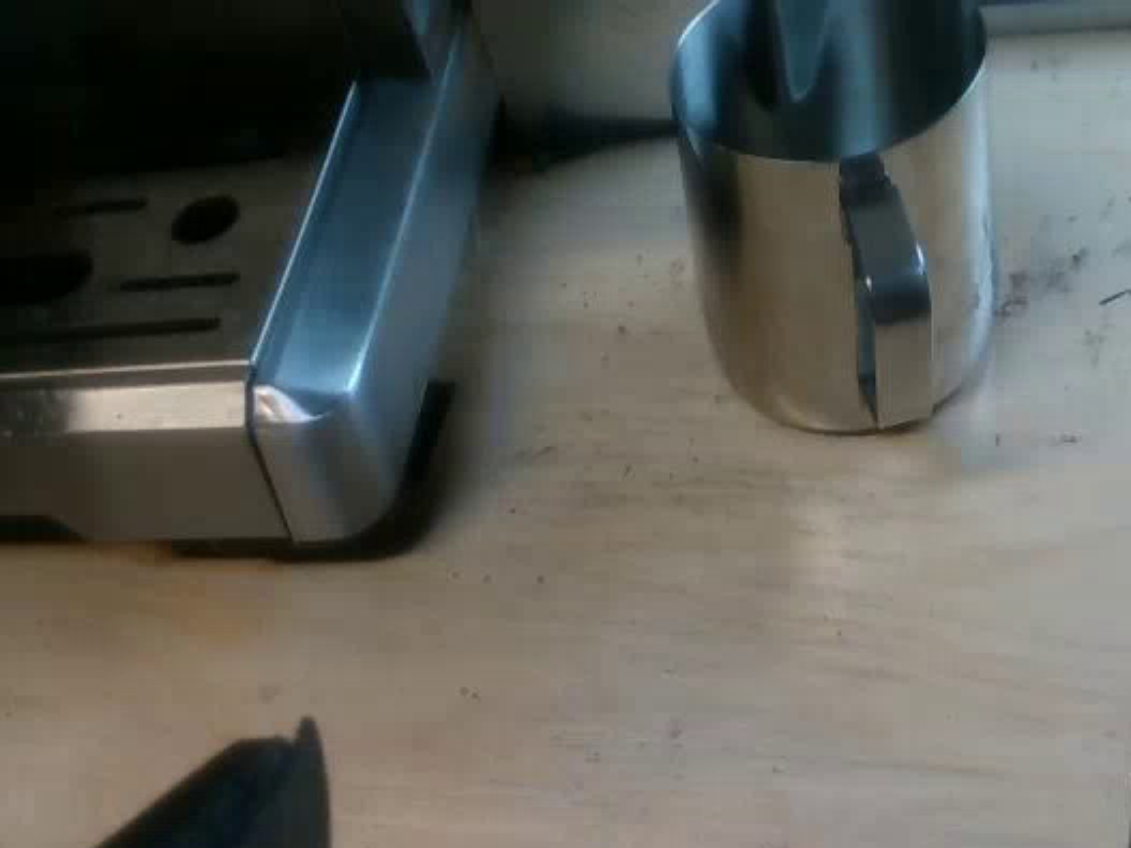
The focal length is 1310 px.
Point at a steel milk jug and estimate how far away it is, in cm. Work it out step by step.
Location: (838, 239)
Edges: (691, 221), (989, 208)
Apparent span = sqrt((989 - 691)**2 + (221 - 208)**2) = 298 px
Actual span ~ 7.1 cm
Distance from the camera = focal length * actual span / apparent span = 1310 * 7.1 / 298 = 31.2 cm
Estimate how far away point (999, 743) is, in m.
0.289
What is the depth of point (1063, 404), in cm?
34.2
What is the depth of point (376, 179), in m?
0.356
